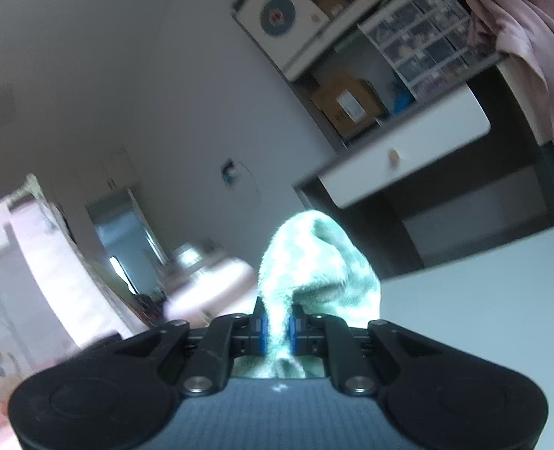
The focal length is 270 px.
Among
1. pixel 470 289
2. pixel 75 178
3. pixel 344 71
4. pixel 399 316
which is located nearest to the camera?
pixel 470 289

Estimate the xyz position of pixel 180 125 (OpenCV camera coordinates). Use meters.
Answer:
(-0.859, -0.892, 2.244)

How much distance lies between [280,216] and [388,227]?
87.5cm

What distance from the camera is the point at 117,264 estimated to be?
135.09 inches

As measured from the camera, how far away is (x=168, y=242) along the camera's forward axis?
3.418 m

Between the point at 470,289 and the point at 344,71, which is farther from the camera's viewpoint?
the point at 344,71

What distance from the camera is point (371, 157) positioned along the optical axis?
2.383 feet

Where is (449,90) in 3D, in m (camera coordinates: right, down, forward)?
(0.405, -0.323, 0.499)

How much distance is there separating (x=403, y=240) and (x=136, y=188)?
3320mm

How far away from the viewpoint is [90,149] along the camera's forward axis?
9.800 ft

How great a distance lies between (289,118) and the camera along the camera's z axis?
1.529 m

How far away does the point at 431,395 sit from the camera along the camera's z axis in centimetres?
4.3

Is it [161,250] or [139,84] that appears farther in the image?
[161,250]

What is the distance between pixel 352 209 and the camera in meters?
1.083

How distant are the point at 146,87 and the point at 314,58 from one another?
213.7cm

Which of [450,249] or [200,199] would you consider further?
[200,199]

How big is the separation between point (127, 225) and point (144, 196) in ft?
1.928

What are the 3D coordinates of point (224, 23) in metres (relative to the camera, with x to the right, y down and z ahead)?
(-0.355, -1.367, 1.470)

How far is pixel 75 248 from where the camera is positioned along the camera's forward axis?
1.990 feet

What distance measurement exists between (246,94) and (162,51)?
1151 millimetres

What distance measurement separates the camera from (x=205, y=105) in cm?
193.5

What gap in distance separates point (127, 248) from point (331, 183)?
11.714 feet

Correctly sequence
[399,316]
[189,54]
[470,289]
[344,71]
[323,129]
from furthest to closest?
[189,54] → [323,129] → [344,71] → [399,316] → [470,289]
